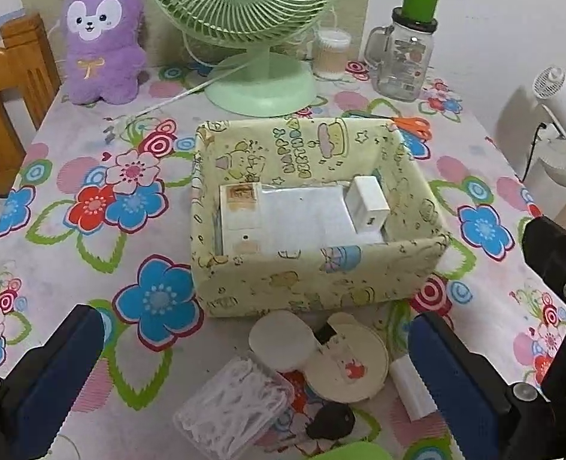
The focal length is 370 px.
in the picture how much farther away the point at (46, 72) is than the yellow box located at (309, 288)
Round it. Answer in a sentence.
The point at (46, 72) is farther from the camera than the yellow box located at (309, 288) by 0.21 m.
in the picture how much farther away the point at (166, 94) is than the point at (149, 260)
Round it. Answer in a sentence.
The point at (166, 94) is farther from the camera than the point at (149, 260) by 0.17 m.
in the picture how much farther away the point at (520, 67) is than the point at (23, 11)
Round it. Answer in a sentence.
The point at (520, 67) is farther from the camera than the point at (23, 11) by 0.28 m.
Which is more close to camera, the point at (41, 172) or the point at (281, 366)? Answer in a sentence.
Looking at the point at (41, 172) and the point at (281, 366), what sits nearer the lens is the point at (281, 366).
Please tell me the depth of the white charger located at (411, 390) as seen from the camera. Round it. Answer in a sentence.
The distance between the lens and the white charger located at (411, 390) is 0.27 m.
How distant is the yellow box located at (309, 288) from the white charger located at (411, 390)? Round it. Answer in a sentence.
The segment joining the white charger located at (411, 390) and the yellow box located at (309, 288) has a length of 0.12 m.
